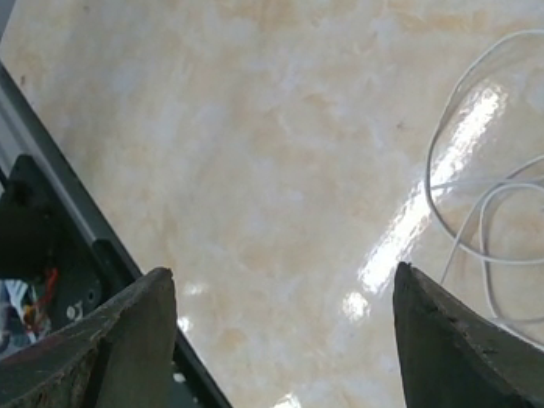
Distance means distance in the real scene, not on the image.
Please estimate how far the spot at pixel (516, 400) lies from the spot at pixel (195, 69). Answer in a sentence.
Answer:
My estimate is 384mm.
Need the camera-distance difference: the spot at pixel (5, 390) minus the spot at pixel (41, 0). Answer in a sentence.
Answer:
Depth difference is -528mm.
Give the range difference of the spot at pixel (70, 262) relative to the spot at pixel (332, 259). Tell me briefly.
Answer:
About 163mm.
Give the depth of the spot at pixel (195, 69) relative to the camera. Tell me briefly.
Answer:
Estimated at 428mm.
